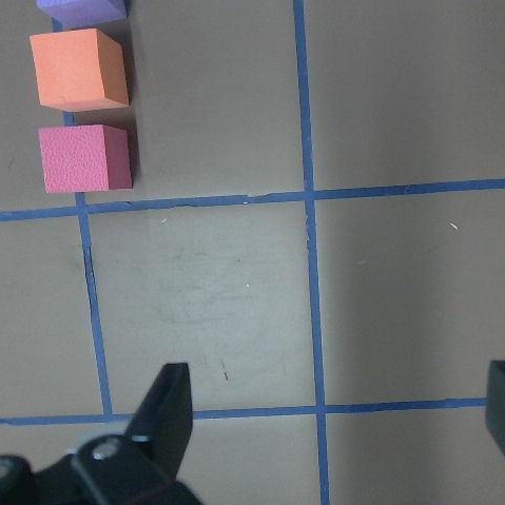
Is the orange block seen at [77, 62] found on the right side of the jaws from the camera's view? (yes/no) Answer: No
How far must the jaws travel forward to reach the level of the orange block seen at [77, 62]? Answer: Still 30.7 cm.
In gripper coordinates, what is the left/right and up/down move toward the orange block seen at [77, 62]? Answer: It's 21.8 cm left and 14.4 cm up.
